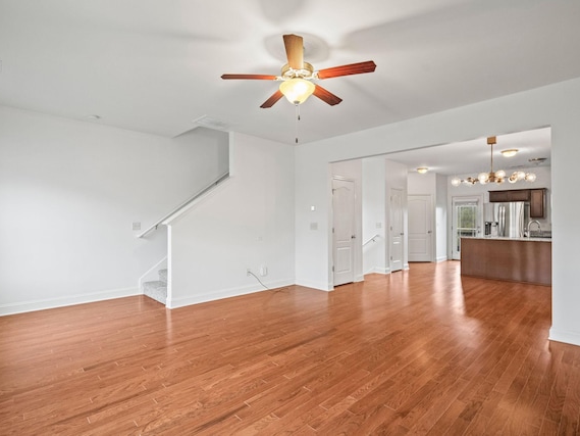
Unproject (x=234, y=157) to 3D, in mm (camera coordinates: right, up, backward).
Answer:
(-1014, 1102, -5565)

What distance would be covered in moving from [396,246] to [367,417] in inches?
271

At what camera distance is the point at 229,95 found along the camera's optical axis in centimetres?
384

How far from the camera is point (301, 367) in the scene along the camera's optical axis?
9.50ft

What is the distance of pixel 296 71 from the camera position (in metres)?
2.67

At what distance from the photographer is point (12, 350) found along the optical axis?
123 inches

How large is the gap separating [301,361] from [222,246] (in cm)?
290

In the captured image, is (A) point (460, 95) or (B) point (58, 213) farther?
(B) point (58, 213)

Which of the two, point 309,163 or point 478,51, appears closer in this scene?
point 478,51

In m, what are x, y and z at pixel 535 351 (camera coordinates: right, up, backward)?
(2.57, -1.40, -3.30)

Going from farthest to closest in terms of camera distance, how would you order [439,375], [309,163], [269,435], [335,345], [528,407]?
[309,163] > [335,345] > [439,375] > [528,407] > [269,435]

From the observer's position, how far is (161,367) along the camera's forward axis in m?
2.85

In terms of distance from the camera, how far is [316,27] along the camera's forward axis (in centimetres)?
250

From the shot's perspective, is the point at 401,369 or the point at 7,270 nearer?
the point at 401,369

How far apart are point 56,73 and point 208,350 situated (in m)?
3.40

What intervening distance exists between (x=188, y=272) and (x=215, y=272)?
1.70ft

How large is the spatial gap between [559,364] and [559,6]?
10.2 ft

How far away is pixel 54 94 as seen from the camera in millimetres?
3764

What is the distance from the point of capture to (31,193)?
173 inches

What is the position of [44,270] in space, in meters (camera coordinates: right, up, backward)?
(-3.73, -0.79, -4.50)

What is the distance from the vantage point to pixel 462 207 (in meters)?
11.0

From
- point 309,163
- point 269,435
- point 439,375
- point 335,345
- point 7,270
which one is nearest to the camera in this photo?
point 269,435

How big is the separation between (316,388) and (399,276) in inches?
227
